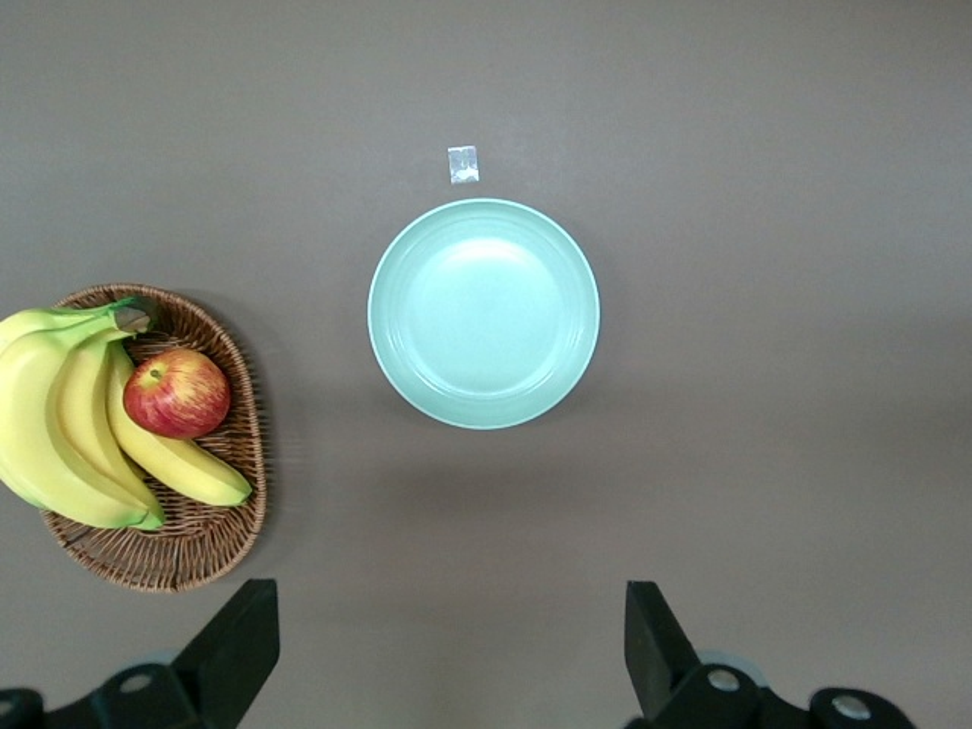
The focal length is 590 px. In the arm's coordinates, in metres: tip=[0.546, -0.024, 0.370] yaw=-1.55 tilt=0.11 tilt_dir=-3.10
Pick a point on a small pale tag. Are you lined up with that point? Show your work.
Small pale tag: pixel (462, 164)
Where the gripper would land: (478, 359)
Gap right in the image ≈ -0.011 m
Gap up in the image ≈ 0.168 m
Image right, in the arm's axes = (cos(yaw), sin(yaw)) = (cos(-1.55), sin(-1.55)) = (0.021, -1.000)
Image up, in the arm's axes = (-sin(yaw), cos(yaw)) = (1.000, 0.021)
Move = gap right * image right + gap up * image up = -0.011 * (0.021, -1.000) + 0.168 * (1.000, 0.021) = (0.168, 0.015) m
Goal = tip + move = (0.546, -0.024) + (0.168, 0.015) = (0.714, -0.009) m
Distance to move = sqrt(0.168^2 + 0.015^2) = 0.169 m
Lined up (within 0.02 m)? 0.169 >= 0.02, so no
